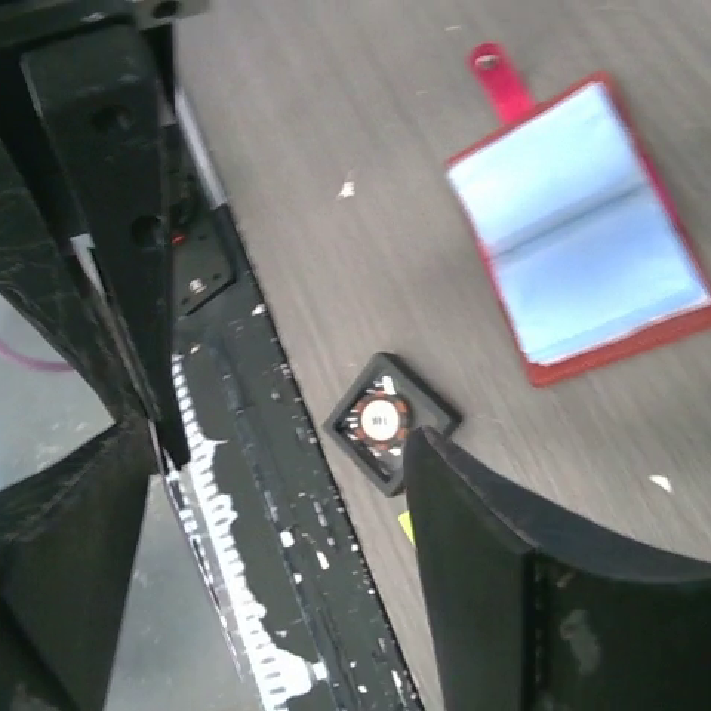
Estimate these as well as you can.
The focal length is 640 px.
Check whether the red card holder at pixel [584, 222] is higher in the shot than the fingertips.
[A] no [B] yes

[B] yes

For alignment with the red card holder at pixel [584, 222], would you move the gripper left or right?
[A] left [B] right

[B] right

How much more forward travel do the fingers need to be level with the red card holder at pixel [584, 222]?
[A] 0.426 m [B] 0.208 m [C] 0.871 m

[B] 0.208 m

